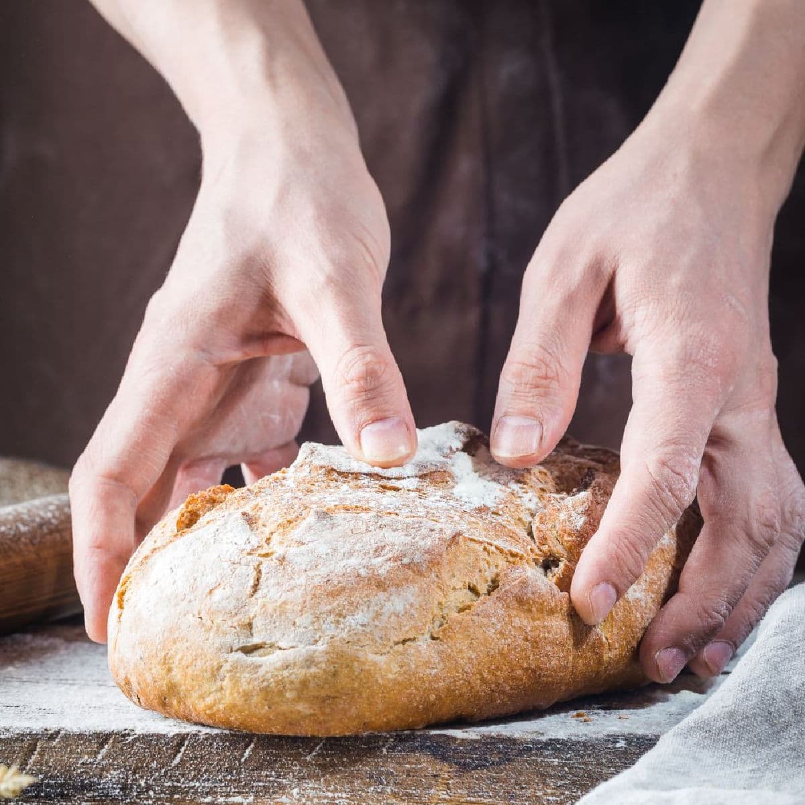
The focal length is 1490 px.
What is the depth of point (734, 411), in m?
0.59
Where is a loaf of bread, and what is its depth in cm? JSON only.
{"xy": [382, 592], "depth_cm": 51.0}
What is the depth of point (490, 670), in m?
0.52
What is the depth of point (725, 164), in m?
0.61
